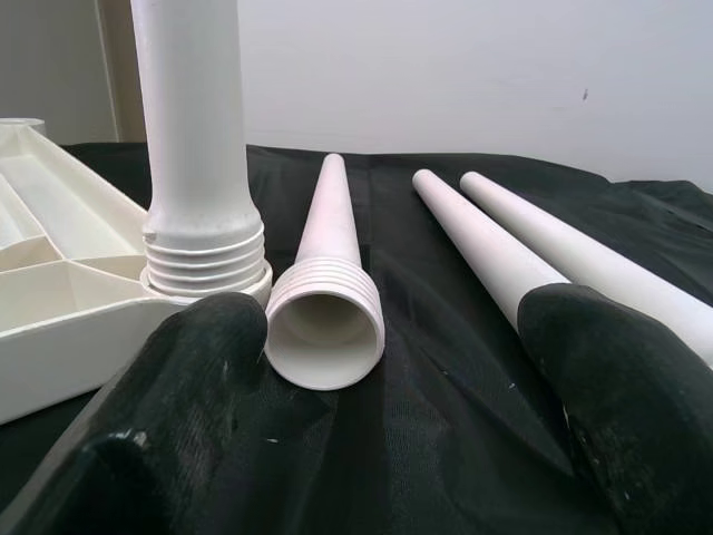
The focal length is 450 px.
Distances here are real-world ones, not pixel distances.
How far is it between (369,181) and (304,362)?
0.346 m

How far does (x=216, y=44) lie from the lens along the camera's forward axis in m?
0.154

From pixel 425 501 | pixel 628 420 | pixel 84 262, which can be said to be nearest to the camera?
pixel 628 420

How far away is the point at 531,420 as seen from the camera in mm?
161

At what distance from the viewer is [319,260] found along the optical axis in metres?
0.184

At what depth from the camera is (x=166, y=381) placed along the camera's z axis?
0.210 feet

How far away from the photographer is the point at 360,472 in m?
0.140

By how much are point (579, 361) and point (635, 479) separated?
0.019 m

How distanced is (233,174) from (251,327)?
104 mm

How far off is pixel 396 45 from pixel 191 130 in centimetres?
44.9

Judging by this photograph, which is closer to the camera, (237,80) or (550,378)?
(550,378)

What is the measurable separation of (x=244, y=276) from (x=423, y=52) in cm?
45.9

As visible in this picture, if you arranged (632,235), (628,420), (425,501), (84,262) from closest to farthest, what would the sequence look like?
1. (628,420)
2. (425,501)
3. (84,262)
4. (632,235)

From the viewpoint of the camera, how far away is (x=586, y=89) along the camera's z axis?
1.839ft

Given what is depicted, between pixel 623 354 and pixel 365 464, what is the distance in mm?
96

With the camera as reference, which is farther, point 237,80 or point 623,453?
point 237,80

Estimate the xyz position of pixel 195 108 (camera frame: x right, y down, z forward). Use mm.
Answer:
(-56, -54, 156)

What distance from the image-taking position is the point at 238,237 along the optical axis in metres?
0.180

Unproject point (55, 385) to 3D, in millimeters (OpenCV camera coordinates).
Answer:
(-106, 43, 158)

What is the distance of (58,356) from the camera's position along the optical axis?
0.507 ft

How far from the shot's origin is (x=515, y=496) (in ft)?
0.433

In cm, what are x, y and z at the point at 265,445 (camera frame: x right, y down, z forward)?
(-3.0, 6.2, 15.1)

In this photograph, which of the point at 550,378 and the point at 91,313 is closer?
the point at 550,378
